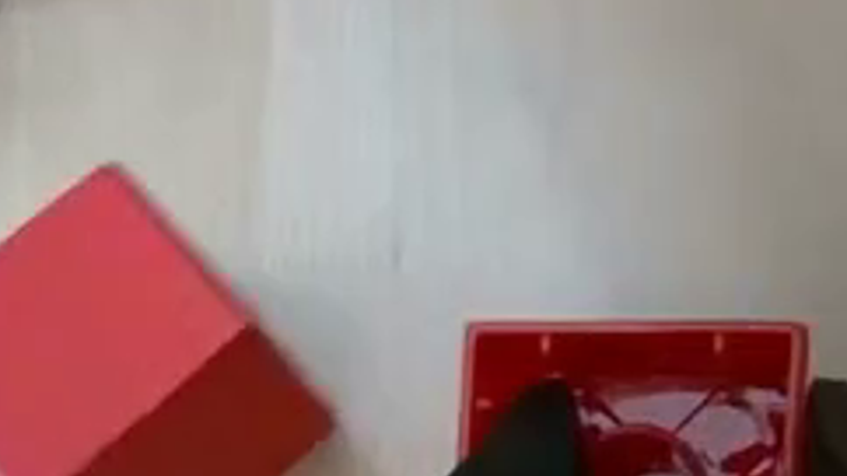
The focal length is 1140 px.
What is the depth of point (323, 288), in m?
0.15
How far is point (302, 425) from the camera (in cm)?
13.4
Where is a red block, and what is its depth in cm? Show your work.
Position in the image: (131, 400)
Endpoints: (2, 475), (224, 287)
Apparent size = √((224 - 2)² + (475 - 287)²) = 291 px
Real size ≈ 2.8 cm
Depth = focal length × real size / apparent size = 1140 × 2.8 / 291 = 11.0 cm
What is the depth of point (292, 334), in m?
0.15
